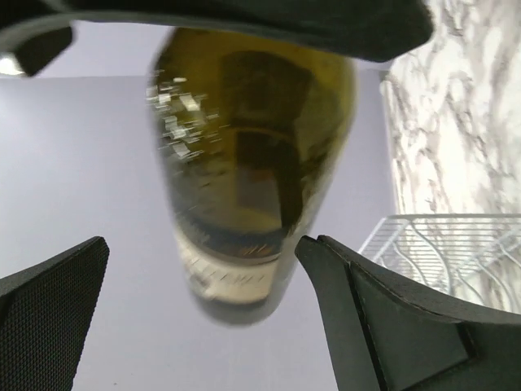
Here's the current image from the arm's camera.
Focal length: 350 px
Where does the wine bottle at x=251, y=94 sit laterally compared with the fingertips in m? 0.015 m to the right
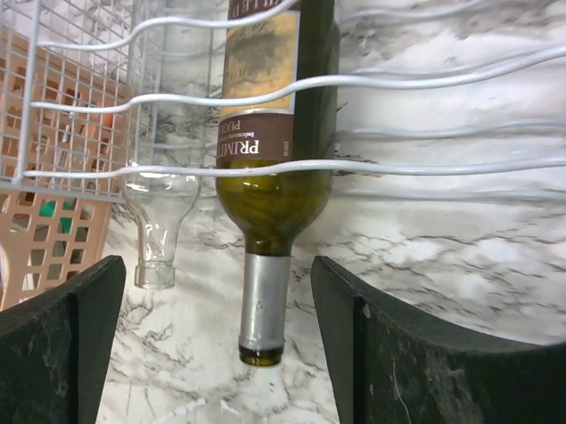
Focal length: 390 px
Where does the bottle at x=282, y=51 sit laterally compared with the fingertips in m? 0.033 m to the right
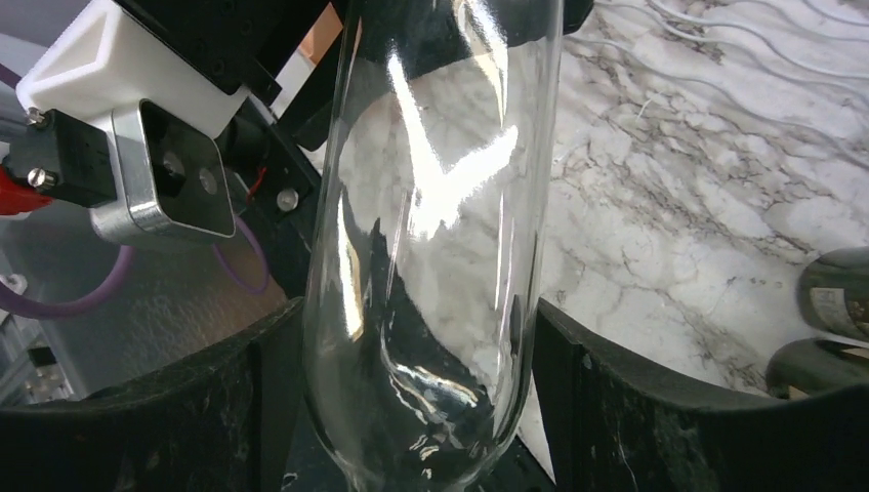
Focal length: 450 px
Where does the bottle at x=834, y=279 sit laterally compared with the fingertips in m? 0.298 m to the right
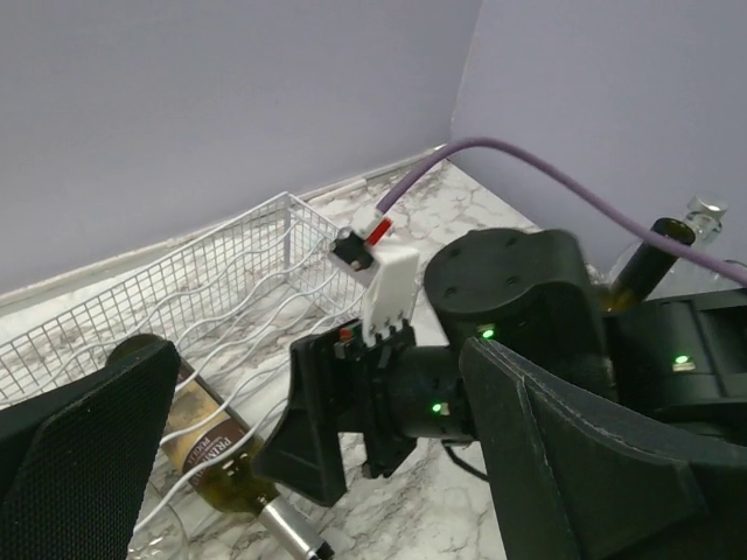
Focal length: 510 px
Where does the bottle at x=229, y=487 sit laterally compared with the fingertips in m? 0.093 m to the left
